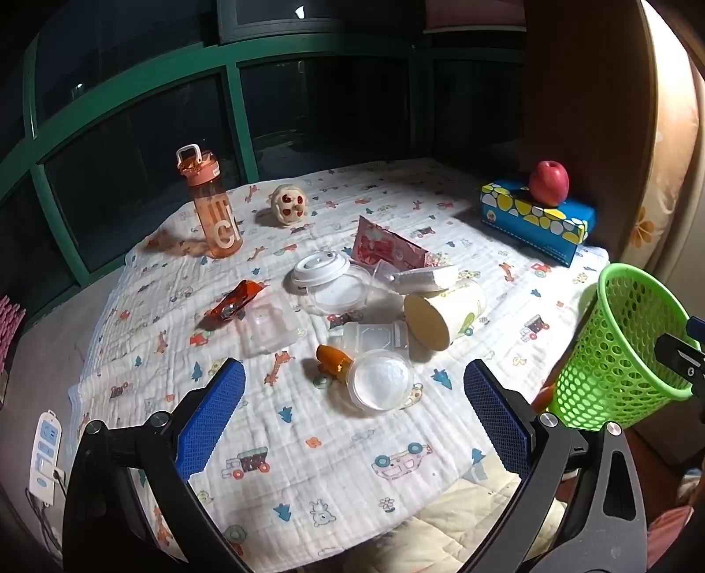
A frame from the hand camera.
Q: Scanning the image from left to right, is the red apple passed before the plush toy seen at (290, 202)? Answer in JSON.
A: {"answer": "no"}
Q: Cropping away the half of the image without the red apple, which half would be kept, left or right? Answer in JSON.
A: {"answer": "right"}
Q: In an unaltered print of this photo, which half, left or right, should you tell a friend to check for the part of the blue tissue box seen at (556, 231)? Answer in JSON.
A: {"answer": "right"}
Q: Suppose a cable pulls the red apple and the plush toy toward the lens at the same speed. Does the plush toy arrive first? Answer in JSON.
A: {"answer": "no"}
